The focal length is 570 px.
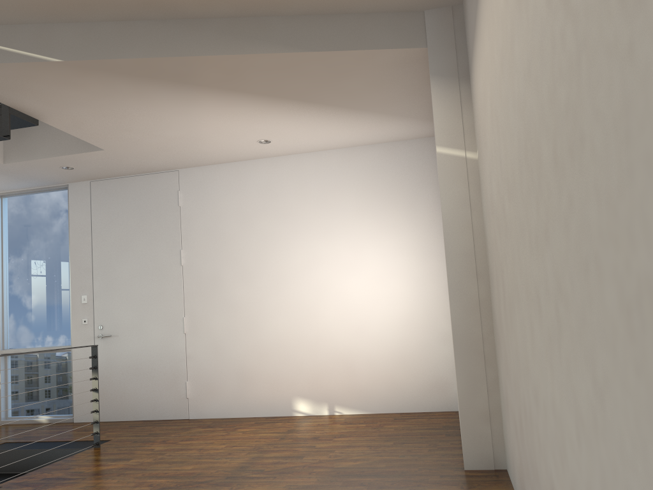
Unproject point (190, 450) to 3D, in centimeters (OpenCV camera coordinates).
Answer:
(-88, 123, 365)

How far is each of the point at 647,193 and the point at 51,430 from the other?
5172 millimetres

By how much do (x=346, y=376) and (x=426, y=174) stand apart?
1766mm

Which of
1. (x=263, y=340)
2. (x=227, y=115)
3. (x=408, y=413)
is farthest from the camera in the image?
(x=263, y=340)

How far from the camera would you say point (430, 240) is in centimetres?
455

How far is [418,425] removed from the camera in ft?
13.0

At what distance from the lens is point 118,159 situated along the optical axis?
467cm

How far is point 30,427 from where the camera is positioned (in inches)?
195

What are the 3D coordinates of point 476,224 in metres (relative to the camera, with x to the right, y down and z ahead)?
(0.77, -0.18, 2.90)

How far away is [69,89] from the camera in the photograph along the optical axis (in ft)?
10.7

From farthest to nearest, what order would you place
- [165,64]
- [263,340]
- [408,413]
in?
[263,340]
[408,413]
[165,64]

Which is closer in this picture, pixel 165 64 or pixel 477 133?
pixel 477 133

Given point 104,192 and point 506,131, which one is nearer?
point 506,131

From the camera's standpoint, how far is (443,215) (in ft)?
9.63

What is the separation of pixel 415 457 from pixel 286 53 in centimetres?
229

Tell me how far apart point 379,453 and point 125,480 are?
1.40 metres

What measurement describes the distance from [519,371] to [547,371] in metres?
0.59

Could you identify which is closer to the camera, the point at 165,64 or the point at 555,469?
the point at 555,469

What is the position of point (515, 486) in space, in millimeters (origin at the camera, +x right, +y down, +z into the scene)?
(800, 958, 2391)

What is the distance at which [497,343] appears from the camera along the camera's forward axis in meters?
2.67

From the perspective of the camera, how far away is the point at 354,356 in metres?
4.61

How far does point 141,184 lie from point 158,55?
7.77 ft

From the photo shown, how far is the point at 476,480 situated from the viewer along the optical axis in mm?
2628
